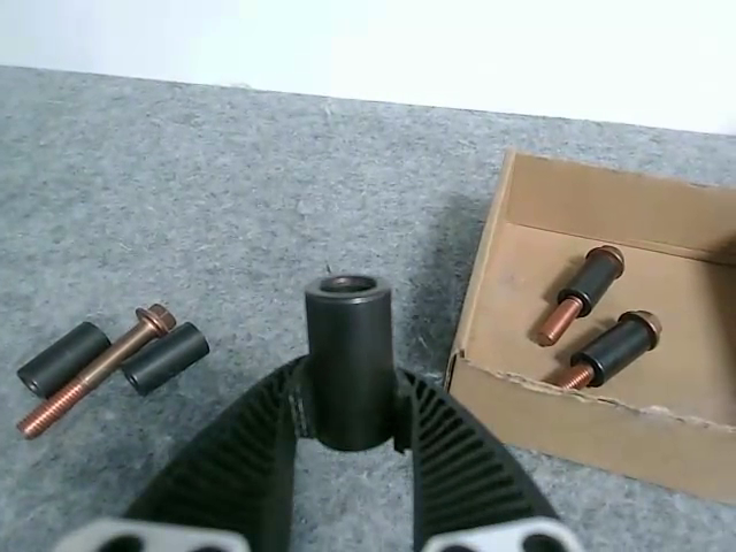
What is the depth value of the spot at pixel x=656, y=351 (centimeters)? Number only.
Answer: 25.0
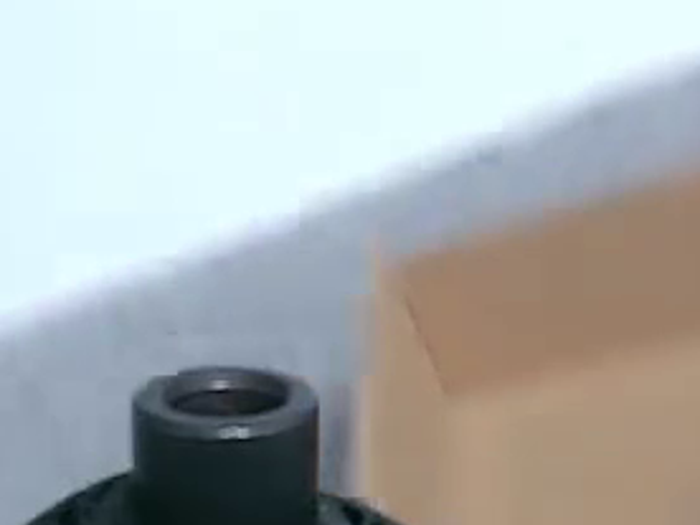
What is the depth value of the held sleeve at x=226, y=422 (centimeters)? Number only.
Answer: 11.2
